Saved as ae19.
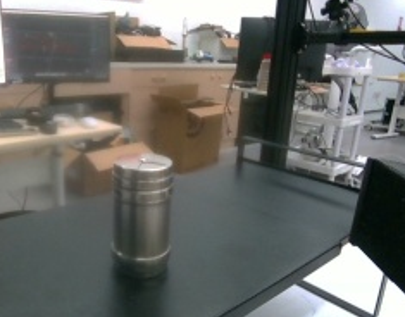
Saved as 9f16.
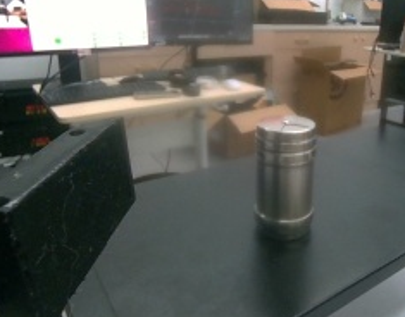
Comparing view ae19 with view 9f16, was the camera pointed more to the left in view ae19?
no
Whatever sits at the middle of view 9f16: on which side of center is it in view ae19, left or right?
left
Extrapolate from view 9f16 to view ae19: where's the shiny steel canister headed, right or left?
left
